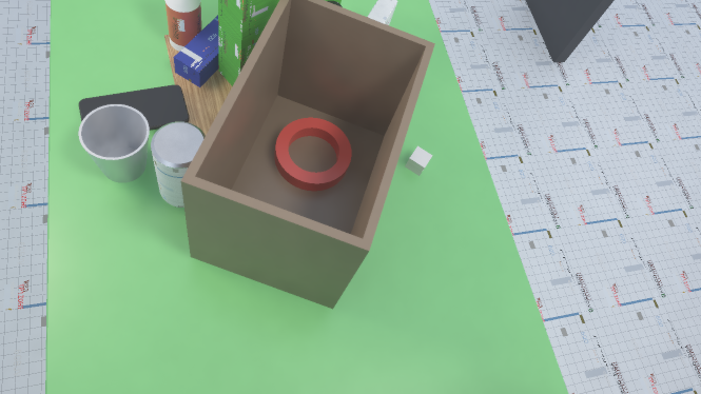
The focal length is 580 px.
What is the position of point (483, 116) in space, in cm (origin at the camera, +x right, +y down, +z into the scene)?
(50.2, -30.5, 216.9)

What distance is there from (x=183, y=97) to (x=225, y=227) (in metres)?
0.307

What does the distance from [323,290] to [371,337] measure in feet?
0.344

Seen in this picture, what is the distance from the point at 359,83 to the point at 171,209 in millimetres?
314

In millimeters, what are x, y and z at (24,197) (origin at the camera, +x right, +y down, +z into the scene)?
(-940, 0, 1707)

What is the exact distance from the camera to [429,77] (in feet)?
3.253

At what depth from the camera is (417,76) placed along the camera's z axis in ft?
2.293

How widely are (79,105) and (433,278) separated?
0.559m

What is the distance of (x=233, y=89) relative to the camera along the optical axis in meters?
0.640

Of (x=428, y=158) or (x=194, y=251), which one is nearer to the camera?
(x=194, y=251)

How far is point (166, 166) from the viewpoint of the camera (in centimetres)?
69.9

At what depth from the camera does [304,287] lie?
0.740m

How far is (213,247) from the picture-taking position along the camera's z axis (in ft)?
2.346

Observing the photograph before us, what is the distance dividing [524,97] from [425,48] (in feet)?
5.424

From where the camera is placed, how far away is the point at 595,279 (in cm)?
195.5

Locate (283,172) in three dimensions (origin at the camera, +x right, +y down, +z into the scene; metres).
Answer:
(-0.097, -0.036, 0.837)

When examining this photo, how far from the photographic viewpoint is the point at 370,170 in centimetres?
88.2

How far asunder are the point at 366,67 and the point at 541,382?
1.612 ft

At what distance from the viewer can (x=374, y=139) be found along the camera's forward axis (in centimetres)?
90.8

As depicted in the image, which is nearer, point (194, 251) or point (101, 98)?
point (194, 251)

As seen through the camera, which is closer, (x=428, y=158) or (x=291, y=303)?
(x=291, y=303)
